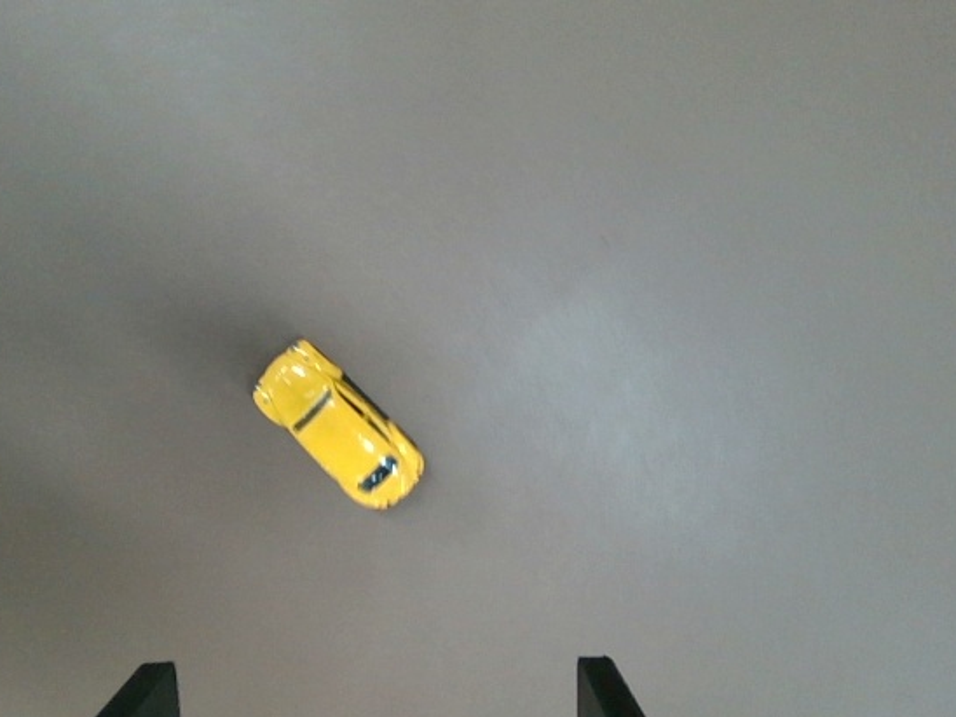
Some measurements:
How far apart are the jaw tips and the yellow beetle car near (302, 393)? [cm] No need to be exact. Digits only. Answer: 21
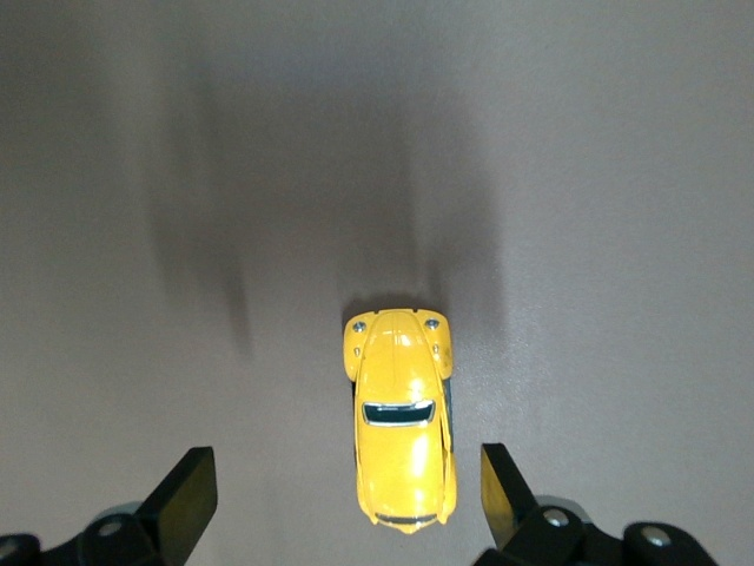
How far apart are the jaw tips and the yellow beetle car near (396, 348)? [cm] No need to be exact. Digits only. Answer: 4
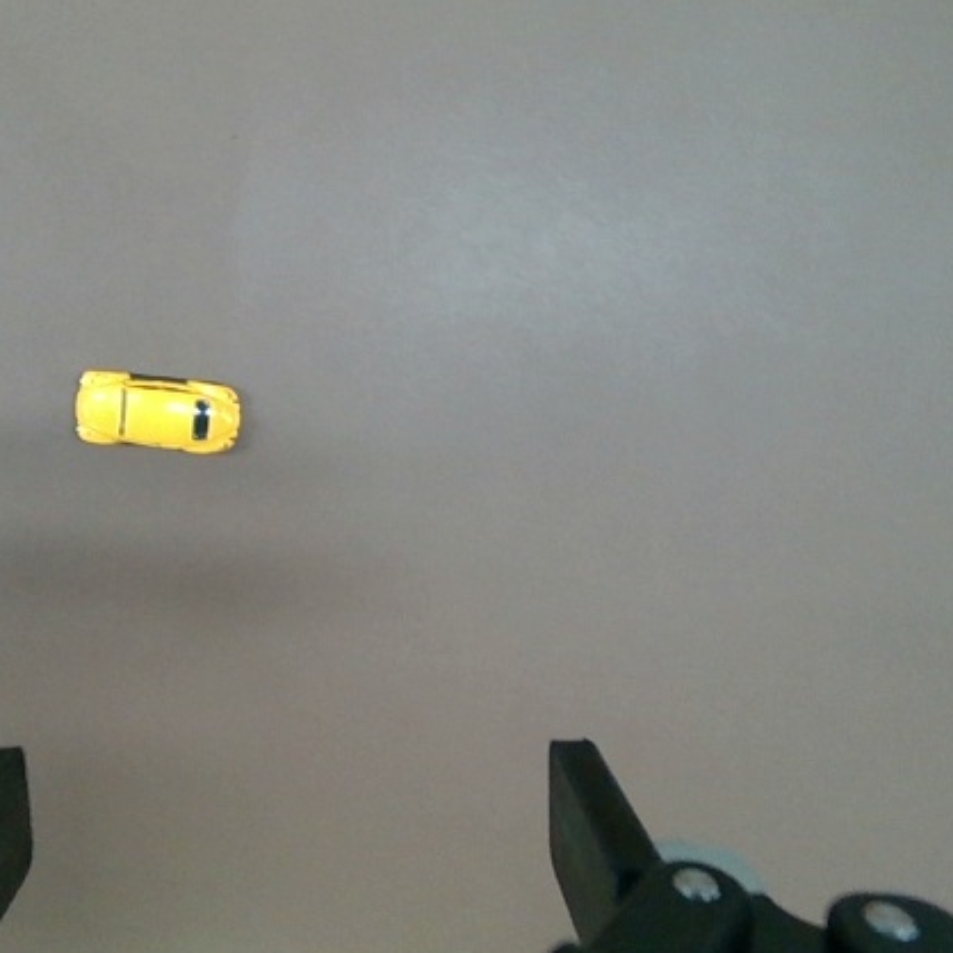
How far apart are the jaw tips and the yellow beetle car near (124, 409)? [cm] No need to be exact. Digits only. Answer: 41
